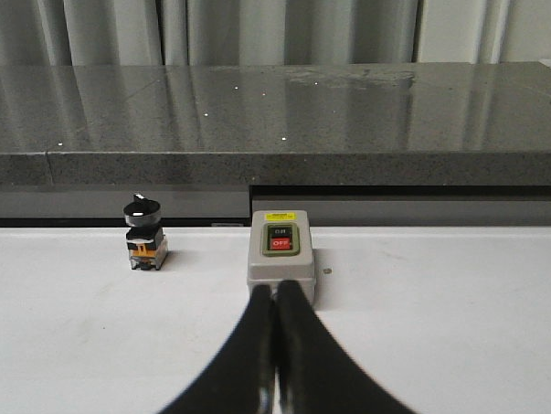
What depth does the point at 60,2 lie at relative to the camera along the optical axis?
3.430ft

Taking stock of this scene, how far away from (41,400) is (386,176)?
1.227 ft

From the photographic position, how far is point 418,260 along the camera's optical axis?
0.470 m

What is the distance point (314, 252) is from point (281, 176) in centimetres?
9.1

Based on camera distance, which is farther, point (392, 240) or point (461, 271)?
point (392, 240)

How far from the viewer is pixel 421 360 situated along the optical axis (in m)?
0.346

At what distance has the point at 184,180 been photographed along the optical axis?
1.661 feet

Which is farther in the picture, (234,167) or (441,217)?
(441,217)

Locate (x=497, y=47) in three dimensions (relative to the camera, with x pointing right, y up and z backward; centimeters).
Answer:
(50.6, 36.3, -103.0)

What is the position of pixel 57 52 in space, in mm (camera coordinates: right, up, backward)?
(-529, 374, -1086)

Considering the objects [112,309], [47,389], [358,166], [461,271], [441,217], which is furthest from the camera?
[441,217]

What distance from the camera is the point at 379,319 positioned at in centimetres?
38.8

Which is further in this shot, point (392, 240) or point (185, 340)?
point (392, 240)

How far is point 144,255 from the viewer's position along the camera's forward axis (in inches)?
17.67

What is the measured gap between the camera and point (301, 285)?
380 mm

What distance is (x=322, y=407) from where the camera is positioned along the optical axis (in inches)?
2.53

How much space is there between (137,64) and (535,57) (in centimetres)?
93.7

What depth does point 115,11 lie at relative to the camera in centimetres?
103.9

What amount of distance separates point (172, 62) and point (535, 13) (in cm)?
83.6

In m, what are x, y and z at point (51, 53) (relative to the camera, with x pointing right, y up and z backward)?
(-0.543, 0.372, -1.086)

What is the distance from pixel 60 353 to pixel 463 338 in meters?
0.318

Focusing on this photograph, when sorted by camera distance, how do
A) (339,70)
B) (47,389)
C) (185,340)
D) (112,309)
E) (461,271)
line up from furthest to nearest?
(339,70), (461,271), (112,309), (185,340), (47,389)

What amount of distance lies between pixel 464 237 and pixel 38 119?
1.915 ft
